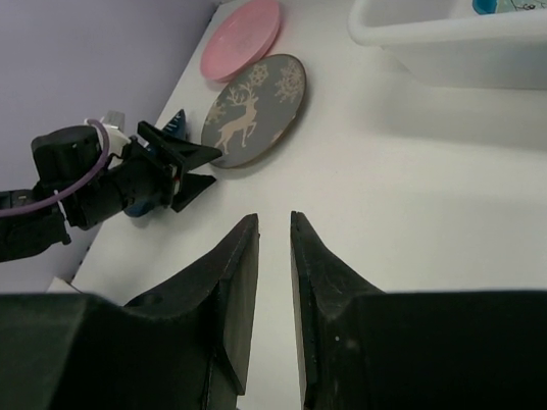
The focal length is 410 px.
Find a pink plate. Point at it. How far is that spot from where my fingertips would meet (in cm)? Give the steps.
Where the fingertips would meet: pixel (274, 220), depth ≈ 14.9 cm
Pink plate: pixel (244, 37), depth ≈ 78.6 cm
Forward = object depth - fingertip depth = 78.6 - 14.9 = 63.7 cm
Right of the fingertips ≈ -8.1 cm
Down from the fingertips ≈ -27.5 cm
Distance = sqrt(forward^2 + right^2 + down^2) = sqrt(63.7^2 + (-8.1)^2 + (-27.5)^2) = 69.9 cm
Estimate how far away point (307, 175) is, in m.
0.515
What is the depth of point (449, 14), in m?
0.486
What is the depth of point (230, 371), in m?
0.077
